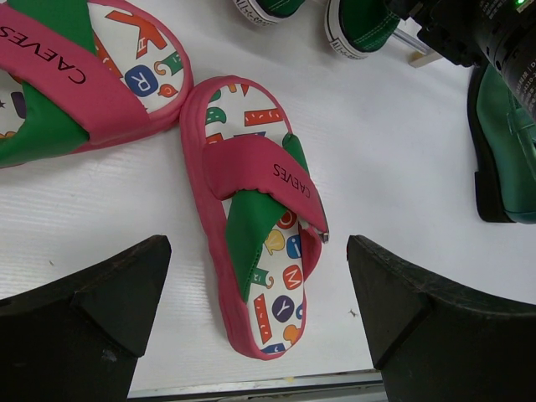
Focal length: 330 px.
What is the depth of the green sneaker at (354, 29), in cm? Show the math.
Real size ≈ 6.5 cm
Endpoints: (326, 29), (394, 29)
Size in the image = 394 - 326 = 68 px
Distance from the camera = focal length · real size / size in the image = 330 · 6.5 / 68 = 31.5 cm
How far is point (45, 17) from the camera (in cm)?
19.6
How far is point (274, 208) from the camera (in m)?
0.233
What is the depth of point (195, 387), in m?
0.310
